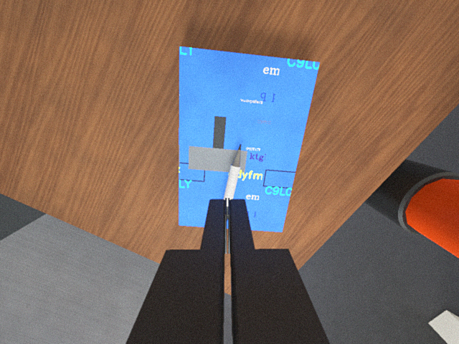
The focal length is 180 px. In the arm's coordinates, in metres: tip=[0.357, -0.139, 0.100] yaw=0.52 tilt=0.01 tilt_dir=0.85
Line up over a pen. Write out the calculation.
Pen: pixel (232, 178)
Where the gripper would land: (226, 167)
Gap right in the picture ≈ 0.007 m
Gap up in the picture ≈ -0.008 m
Picture right, in the arm's axes = (cos(yaw), sin(yaw)) = (cos(0.52), sin(0.52)) = (0.868, 0.497)
Picture up, in the arm's axes = (-sin(yaw), cos(yaw)) = (-0.497, 0.868)
Move = gap right · picture right + gap up · picture up = 0.007 · (0.868, 0.497) + (-0.008) · (-0.497, 0.868) = (0.010, -0.003) m
Goal = tip + move = (0.357, -0.139) + (0.010, -0.003) = (0.367, -0.142) m
Length of the move = √(0.010² + (-0.003)²) = 0.010 m
Lined up already (within 0.02 m)? 0.010 < 0.02, so yes
